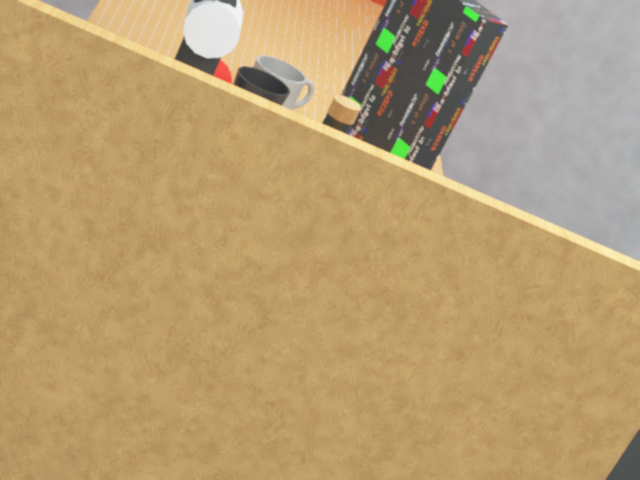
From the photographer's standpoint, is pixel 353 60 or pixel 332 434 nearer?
pixel 332 434

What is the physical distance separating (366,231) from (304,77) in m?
1.031

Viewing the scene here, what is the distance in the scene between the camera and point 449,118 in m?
2.098

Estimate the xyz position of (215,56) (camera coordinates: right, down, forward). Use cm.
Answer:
(-14.4, -25.2, 187.4)

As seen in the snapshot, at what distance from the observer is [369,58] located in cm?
216.8

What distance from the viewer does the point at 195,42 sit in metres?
1.865

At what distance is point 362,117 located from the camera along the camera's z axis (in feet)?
7.148

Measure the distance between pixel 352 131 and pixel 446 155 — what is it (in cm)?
203.3

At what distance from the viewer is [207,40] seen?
1.863 meters

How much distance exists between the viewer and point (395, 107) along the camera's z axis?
2.130m

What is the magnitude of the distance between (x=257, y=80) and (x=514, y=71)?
2.193 metres

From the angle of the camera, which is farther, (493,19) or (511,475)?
(493,19)

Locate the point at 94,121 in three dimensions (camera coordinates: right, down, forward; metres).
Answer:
(-0.184, -0.097, 1.112)

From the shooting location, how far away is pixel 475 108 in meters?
4.126

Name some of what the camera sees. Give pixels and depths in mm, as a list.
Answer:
- box [420, 74]: 2095 mm

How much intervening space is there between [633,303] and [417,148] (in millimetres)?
952

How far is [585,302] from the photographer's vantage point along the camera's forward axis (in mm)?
1175

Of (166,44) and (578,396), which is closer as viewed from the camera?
(578,396)
